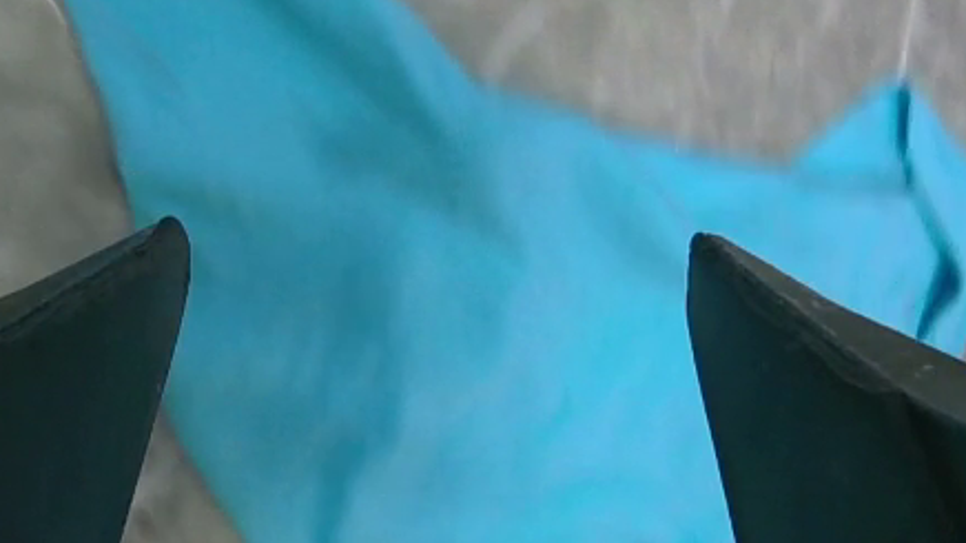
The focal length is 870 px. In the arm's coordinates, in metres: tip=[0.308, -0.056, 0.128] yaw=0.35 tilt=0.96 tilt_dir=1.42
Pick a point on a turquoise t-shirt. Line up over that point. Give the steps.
Turquoise t-shirt: at (430, 342)
Where the gripper would land: (221, 178)
Error right in the image ≈ 0.070 m
Error up in the image ≈ -0.059 m
Image right, in the arm's axes = (cos(yaw), sin(yaw)) = (cos(0.35), sin(0.35)) = (0.939, 0.343)
Image up, in the arm's axes = (-sin(yaw), cos(yaw)) = (-0.343, 0.939)
Move = error right × image right + error up × image up = 0.070 × (0.939, 0.343) + (-0.059) × (-0.343, 0.939) = (0.086, -0.031) m
Goal = tip + move = (0.308, -0.056) + (0.086, -0.031) = (0.394, -0.087) m
Distance to move = √(0.086² + (-0.031)²) = 0.091 m
Lined up before moving (within 0.02 m)? 0.091 ≥ 0.02, so no
